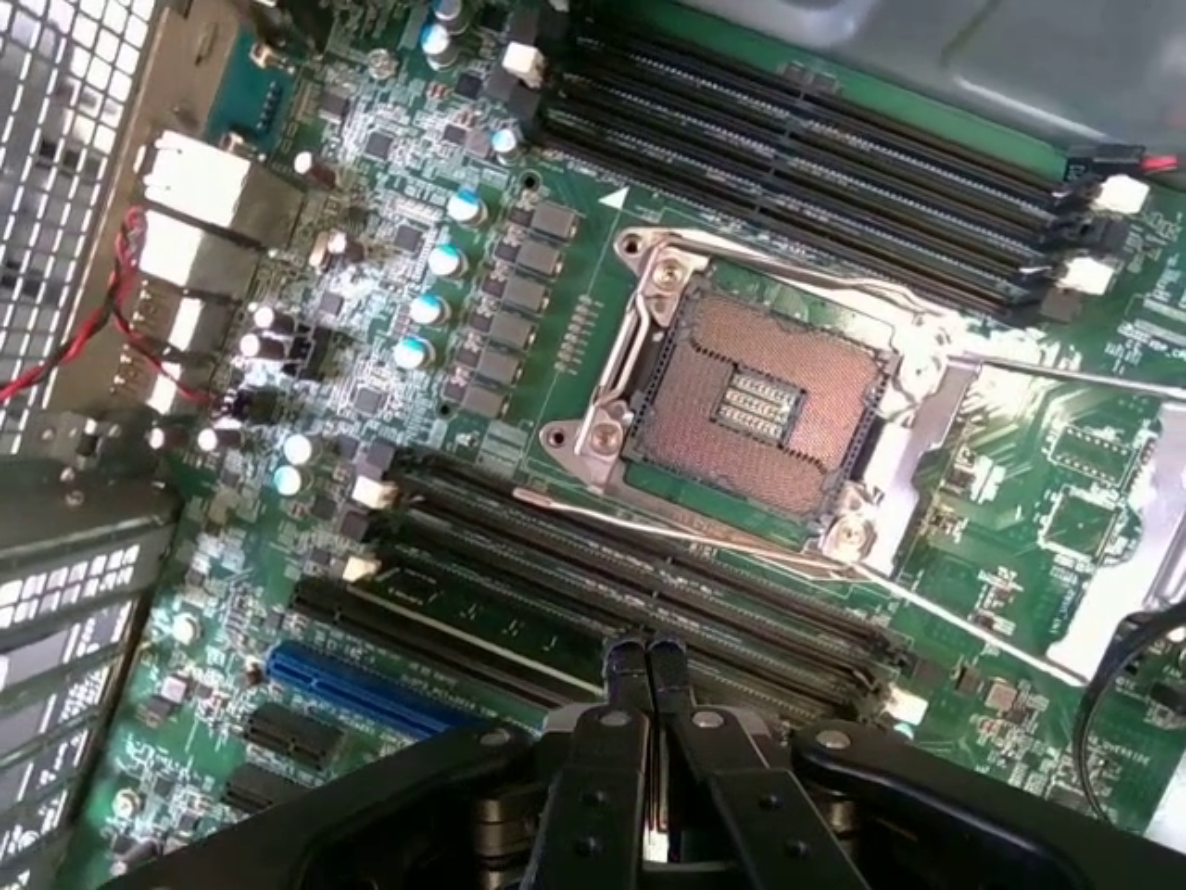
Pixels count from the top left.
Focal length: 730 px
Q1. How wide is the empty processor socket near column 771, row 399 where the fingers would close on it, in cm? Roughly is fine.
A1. 6cm.

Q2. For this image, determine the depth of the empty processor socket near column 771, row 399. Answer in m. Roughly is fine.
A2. 0.20m.

